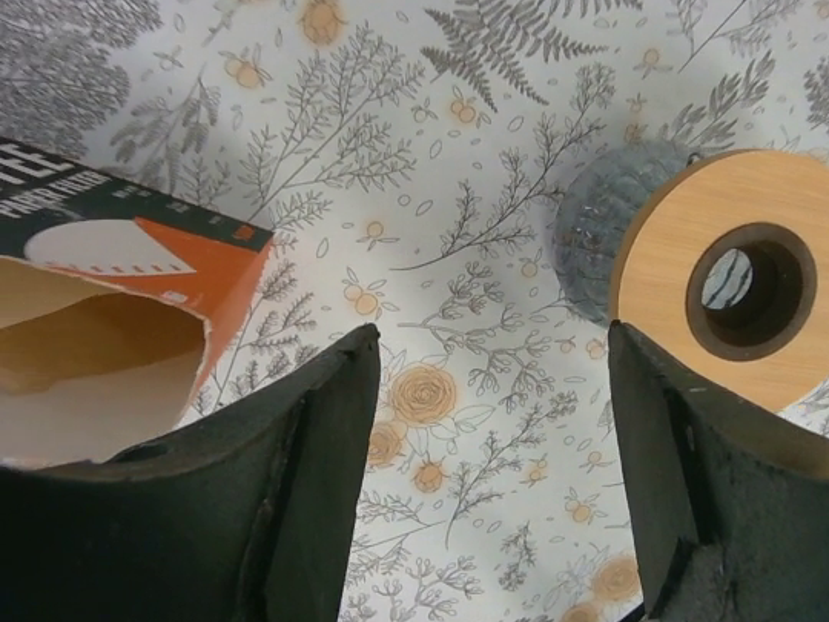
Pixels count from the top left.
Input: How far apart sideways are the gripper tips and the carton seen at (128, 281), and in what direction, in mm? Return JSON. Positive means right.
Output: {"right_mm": -120}
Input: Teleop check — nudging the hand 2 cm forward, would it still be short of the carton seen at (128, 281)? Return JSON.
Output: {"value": true}
